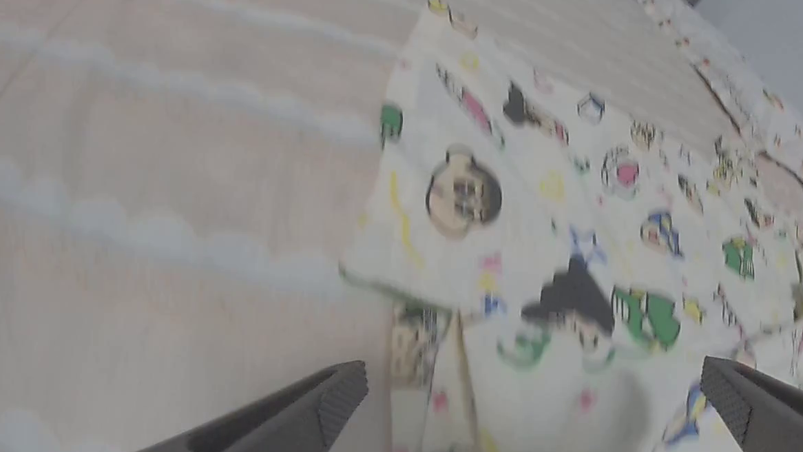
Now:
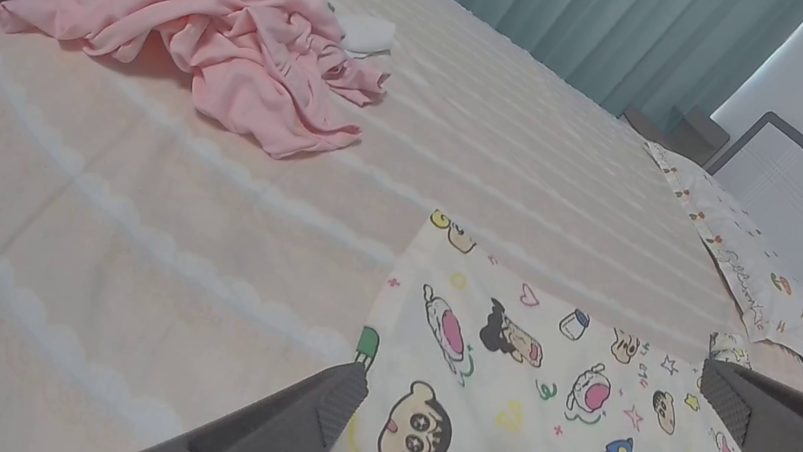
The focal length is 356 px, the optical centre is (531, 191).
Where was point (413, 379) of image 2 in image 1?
[447, 146]
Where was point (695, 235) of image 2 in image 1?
[683, 59]
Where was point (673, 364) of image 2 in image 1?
[688, 156]
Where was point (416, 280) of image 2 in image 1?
[426, 62]
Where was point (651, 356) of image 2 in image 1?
[667, 144]
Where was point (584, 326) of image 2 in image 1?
[600, 111]
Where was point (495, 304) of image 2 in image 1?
[512, 82]
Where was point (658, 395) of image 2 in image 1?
[681, 180]
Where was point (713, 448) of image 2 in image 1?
[741, 231]
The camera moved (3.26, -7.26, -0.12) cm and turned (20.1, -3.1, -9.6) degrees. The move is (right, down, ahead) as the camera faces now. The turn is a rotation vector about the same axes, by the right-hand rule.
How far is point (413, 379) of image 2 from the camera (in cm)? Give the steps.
In image 1: (447, 146)
Lens distortion: too large to triangulate
Depth ≈ 18.5 cm
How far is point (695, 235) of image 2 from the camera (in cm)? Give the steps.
In image 1: (683, 59)
Lens distortion: too large to triangulate
Depth ≈ 82.4 cm
